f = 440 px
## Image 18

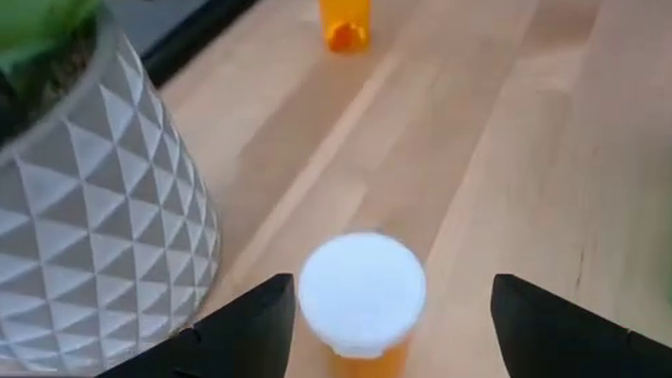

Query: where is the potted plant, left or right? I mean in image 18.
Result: left
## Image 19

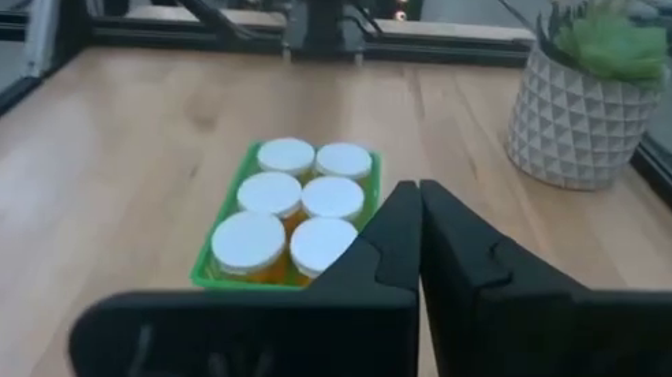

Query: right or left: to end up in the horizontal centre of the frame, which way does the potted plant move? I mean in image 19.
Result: left
